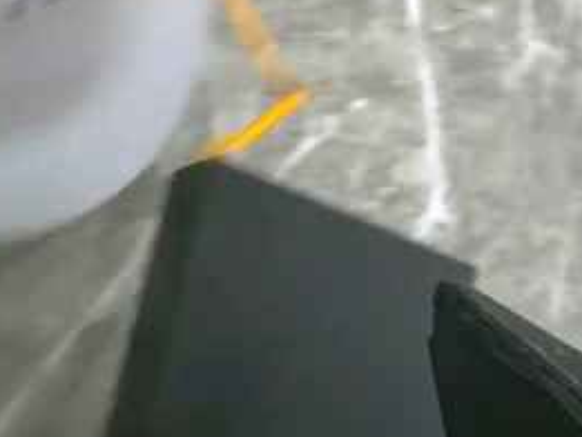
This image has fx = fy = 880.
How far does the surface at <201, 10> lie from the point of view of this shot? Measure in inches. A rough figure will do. 5 inches
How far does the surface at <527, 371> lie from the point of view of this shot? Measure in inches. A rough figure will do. 4 inches
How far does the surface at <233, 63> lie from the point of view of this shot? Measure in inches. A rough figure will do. 11 inches
